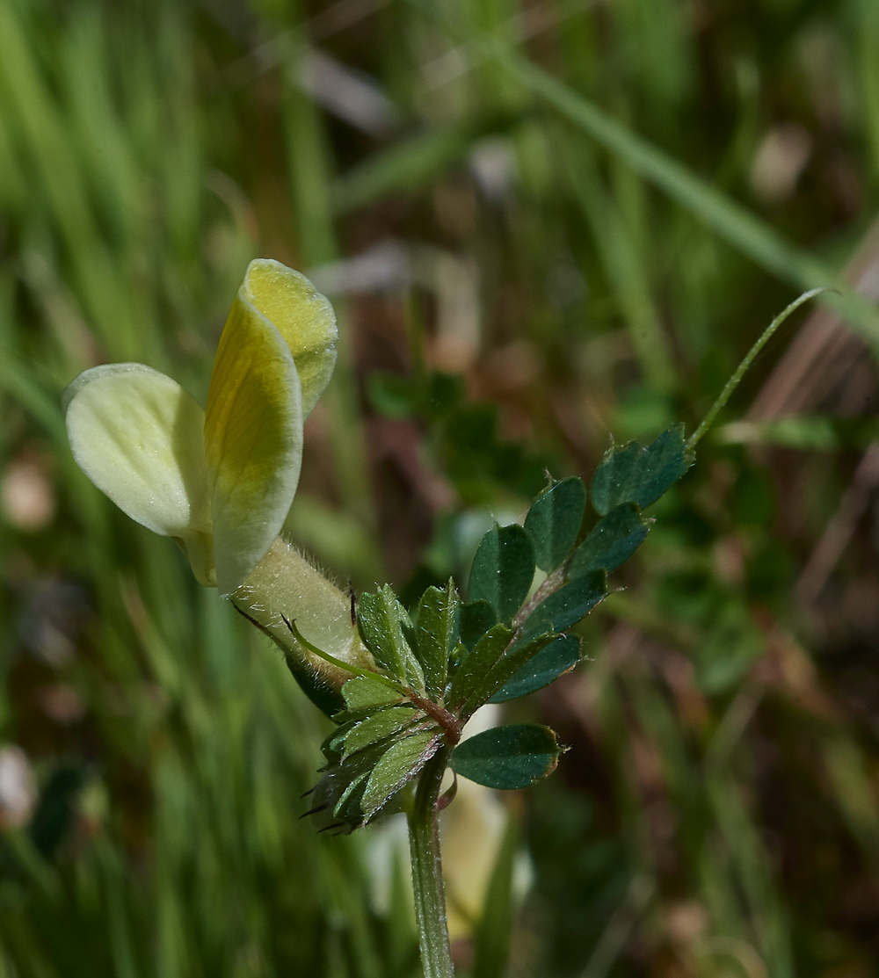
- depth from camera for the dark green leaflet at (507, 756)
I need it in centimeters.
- 10.0 centimeters
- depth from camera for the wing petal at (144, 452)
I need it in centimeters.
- 10.2 centimeters
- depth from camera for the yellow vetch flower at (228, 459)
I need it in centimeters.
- 9.9 centimeters
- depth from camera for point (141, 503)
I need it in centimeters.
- 10.0 centimeters
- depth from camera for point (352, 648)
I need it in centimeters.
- 10.6 centimeters
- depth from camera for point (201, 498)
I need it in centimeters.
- 10.4 centimeters
